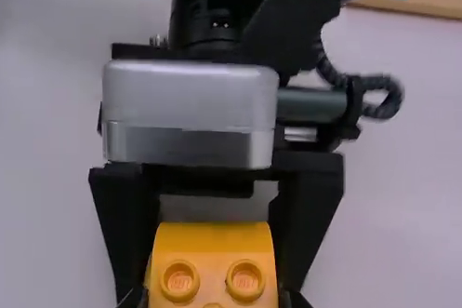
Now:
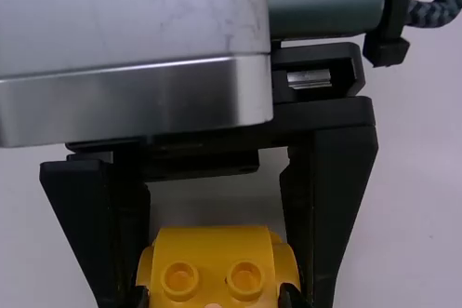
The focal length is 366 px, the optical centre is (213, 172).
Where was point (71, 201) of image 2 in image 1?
[123, 200]
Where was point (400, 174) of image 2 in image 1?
[372, 220]
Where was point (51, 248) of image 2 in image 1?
[77, 238]
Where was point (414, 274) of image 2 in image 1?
[373, 302]
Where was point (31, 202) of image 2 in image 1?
[62, 196]
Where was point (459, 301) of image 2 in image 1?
out of view
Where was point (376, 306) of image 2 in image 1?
out of view
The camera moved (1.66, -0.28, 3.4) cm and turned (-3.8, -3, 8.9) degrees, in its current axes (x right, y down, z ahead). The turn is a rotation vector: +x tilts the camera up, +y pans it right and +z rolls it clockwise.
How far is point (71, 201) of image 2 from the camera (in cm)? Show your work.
Match in image 1: (123, 200)
Lens distortion: small
Without the rotation = (123, 200) rotated by (3.8, 3, -8.9) degrees = (147, 187)
Parallax in x = 147 - 71 = 76 px
Pixels from centre = 147 - 213 = -66 px
Depth = (focal length * move right - pixels from centre * move ahead) / parallax = (366 * 1.66 - (-66) * 3.4) / 76 = (607.56 - (-224.4)) / 76 = 831.96 / 76 = 10.9 cm
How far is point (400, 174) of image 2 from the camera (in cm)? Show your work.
Match in image 1: (372, 220)
Lens distortion: small
Without the rotation = (372, 220) rotated by (3.8, 3, -8.9) degrees = (398, 169)
Parallax in y = 169 - 174 = -5 px, too small to triangulate
Depth ≈ 18.1 cm
